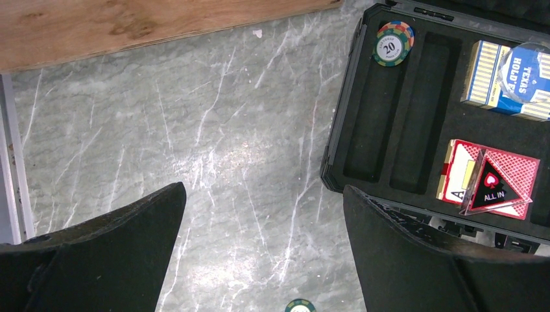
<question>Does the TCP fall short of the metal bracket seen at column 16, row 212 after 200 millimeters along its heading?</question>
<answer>no</answer>
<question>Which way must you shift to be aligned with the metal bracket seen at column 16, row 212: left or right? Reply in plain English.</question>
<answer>Left!</answer>
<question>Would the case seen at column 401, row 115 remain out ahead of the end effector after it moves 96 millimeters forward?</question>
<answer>yes</answer>
